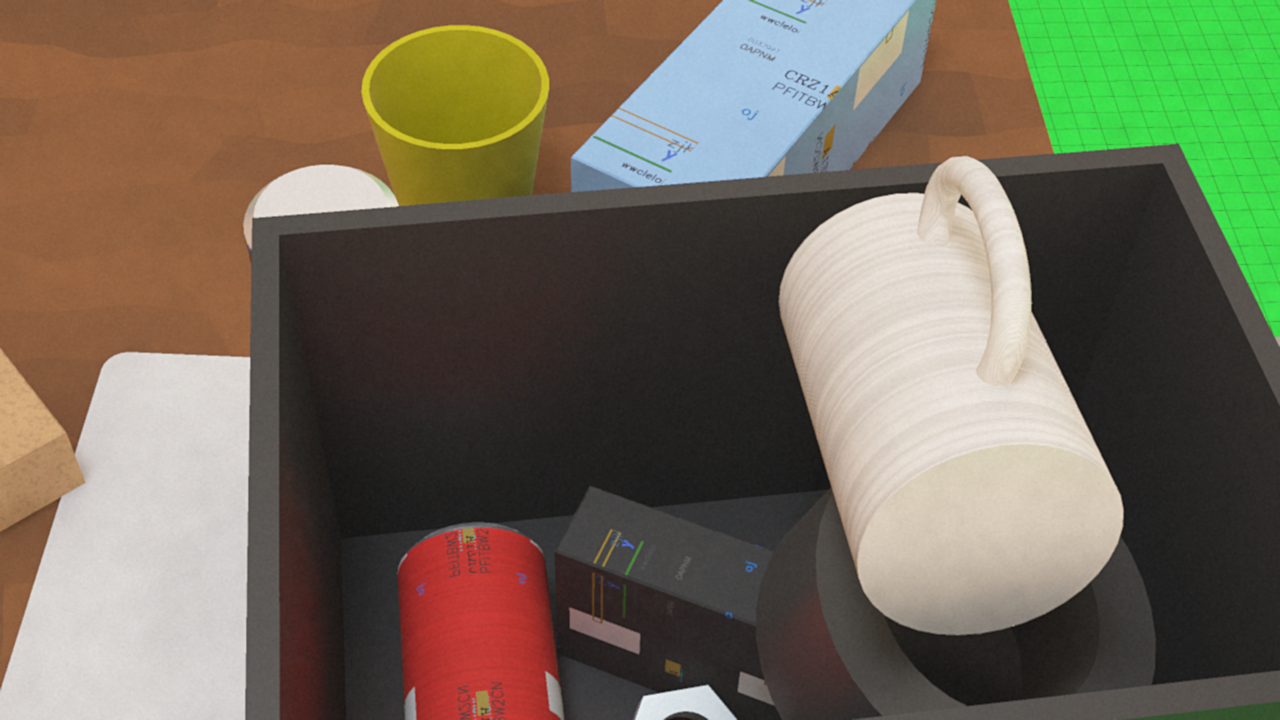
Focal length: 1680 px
What is the true 3D distance from the cup located at (x=457, y=107) to the box located at (x=661, y=602)? No need to be exact. Reply in plain English.
Answer:
About 28 cm.
Which is closer to the camera if you compare the cup located at (x=457, y=107) and the box located at (x=661, y=602)? Reply in plain English.
Answer:
the box
what is distance of point (x=675, y=90) to the camera
No need to be exact. Reply in plain English.
Answer:
Roughly 72 cm.
camera to the mug located at (x=945, y=410) distance pls
No need to be exact. Reply in plain English.
Answer:
Its depth is about 44 cm.
Give me the range from the camera to point (x=542, y=304). No need to be exact. Reply in plain English.
Answer:
It's about 56 cm away.
Please report the distance between the lens and point (x=1125, y=234). No need to be exact. Reply in plain English.
Answer:
57 cm, roughly.
what's the real distance point (x=1125, y=234) to point (x=172, y=130)
No need to be exact. Reply in plain English.
Answer:
Just about 45 cm.
From where the camera stands, is point (x=342, y=462) or point (x=1015, y=269) closer? Reply in plain English.
Answer:
Point (x=1015, y=269), by the look of it.
